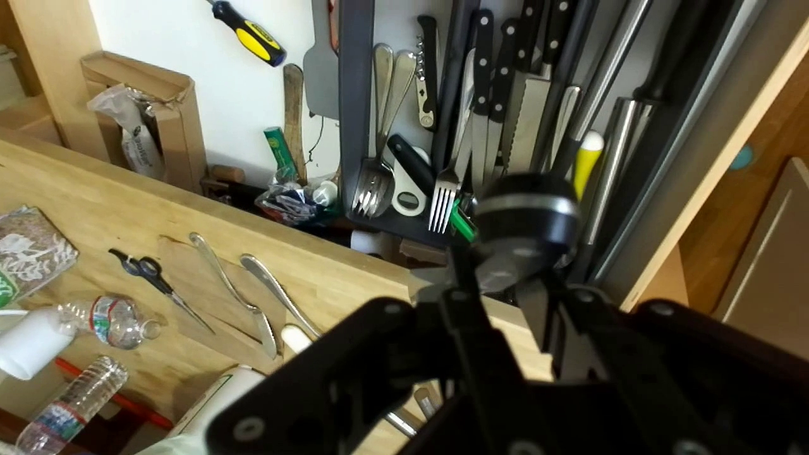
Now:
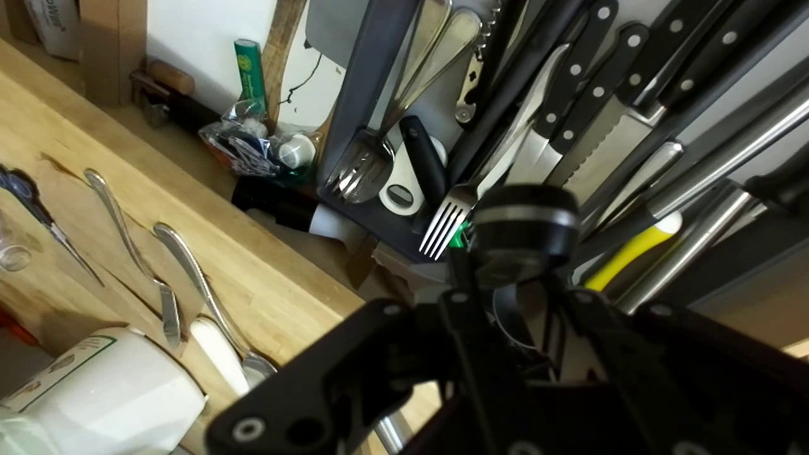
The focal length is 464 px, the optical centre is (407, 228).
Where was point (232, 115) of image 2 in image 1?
[275, 181]
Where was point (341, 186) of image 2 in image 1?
[363, 207]
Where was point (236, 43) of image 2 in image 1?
[265, 131]
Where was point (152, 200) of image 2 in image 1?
[234, 238]
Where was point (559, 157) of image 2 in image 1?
[500, 125]
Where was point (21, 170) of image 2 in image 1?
[147, 256]
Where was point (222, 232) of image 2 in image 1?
[283, 242]
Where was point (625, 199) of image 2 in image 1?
[560, 140]
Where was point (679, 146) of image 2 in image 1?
[577, 88]
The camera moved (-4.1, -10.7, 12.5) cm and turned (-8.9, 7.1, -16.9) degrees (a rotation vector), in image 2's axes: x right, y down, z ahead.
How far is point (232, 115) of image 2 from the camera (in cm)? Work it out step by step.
Same point in image 1: (275, 181)
Lens distortion: small
Without the rotation = (275, 181) rotated by (8.9, -7.1, 16.9) degrees = (237, 55)
Parallax in y = 55 - 115 = -60 px
Pixels from centre = 55 - 228 = -173 px
Depth = (focal length * move down - pixels from centre * move ahead) / parallax = (464 * (-10.7) - (-173) * 12.5) / (-60) = (-4964.8 - (-2162.5)) / (-60) = -2802.3 / (-60) = 46.7 cm
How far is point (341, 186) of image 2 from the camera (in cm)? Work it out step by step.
Same point in image 1: (363, 207)
Lens distortion: small
Without the rotation = (363, 207) rotated by (8.9, -7.1, 16.9) degrees = (322, 112)
Parallax in y = 112 - 186 = -74 px
Pixels from centre = 112 - 228 = -116 px
Depth = (focal length * move down - pixels from centre * move ahead) / parallax = (464 * (-10.7) - (-116) * 12.5) / (-74) = (-4964.8 - (-1450)) / (-74) = -3514.8 / (-74) = 47.5 cm
